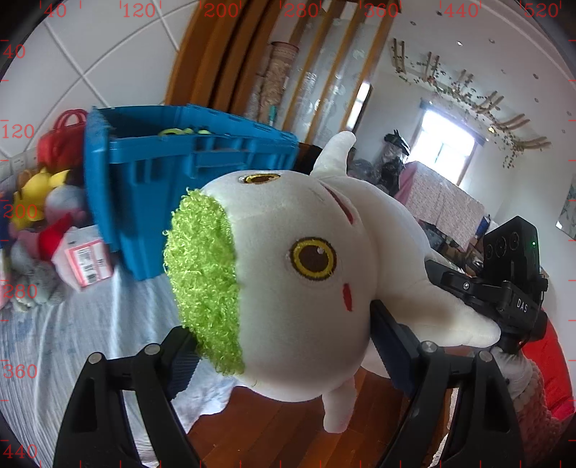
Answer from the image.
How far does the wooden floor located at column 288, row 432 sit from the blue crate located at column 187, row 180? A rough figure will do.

102 centimeters

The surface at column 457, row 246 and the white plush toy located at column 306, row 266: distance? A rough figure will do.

387 centimeters

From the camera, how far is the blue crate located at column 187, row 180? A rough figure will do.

33 centimeters

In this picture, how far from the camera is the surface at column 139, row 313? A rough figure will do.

33 centimeters

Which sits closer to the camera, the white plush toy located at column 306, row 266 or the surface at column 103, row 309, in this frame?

The white plush toy located at column 306, row 266

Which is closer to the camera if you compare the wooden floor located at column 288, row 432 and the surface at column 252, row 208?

The surface at column 252, row 208

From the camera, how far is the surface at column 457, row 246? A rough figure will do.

280 centimeters

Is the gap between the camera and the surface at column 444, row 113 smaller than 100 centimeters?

No

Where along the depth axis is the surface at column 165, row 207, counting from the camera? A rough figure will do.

33 centimeters

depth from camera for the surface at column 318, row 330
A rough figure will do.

8 centimeters

